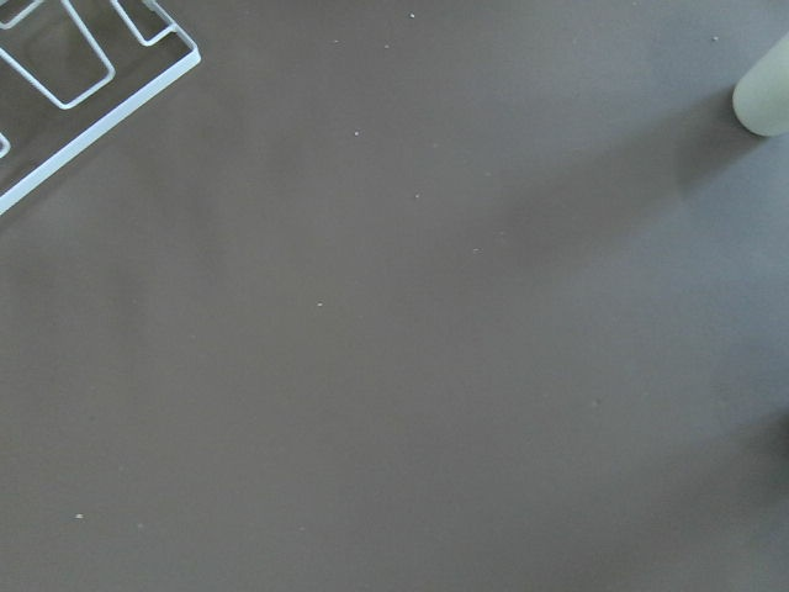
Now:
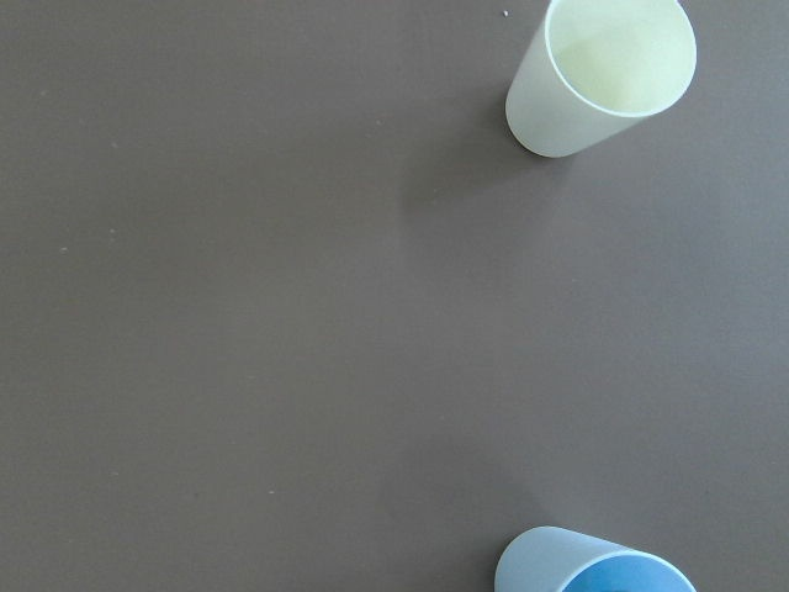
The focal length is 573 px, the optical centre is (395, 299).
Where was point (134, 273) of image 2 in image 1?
[523, 259]
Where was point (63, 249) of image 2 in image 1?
[475, 250]
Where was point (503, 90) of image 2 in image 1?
[727, 95]
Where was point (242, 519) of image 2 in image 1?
[631, 415]
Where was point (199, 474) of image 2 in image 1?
[596, 388]
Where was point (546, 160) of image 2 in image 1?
[767, 139]
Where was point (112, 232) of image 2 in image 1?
[502, 234]
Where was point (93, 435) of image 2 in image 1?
[524, 372]
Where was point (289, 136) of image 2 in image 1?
[597, 149]
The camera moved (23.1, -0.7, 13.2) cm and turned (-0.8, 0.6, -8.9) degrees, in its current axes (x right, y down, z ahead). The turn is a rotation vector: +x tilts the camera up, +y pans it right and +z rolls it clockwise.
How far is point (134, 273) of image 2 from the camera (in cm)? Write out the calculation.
Same point in image 1: (523, 259)
Lens distortion: small
Corrected for the turn = (523, 259) rotated by (0.8, -0.6, 8.9) degrees = (522, 271)
Parallax in x = 522 − 134 = 388 px
Pixels from centre = 522 − 395 = 127 px
Depth = (focal length × move right − pixels from centre × move ahead) ÷ parallax = (573 × 23.1 − 127 × 13.2) ÷ 388 = (13236.3 − 1676.4) ÷ 388 = 11559.9 ÷ 388 = 29.8 cm
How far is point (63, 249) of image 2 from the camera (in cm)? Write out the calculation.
Same point in image 1: (475, 250)
Lens distortion: small
Corrected for the turn = (475, 250) rotated by (0.8, -0.6, 8.9) degrees = (476, 255)
Parallax in x = 476 − 63 = 413 px
Pixels from centre = 476 − 395 = 81 px
Depth = (focal length × move right − pixels from centre × move ahead) ÷ parallax = (573 × 23.1 − 81 × 13.2) ÷ 413 = (13236.3 − 1069.2) ÷ 413 = 12167.1 ÷ 413 = 29.5 cm
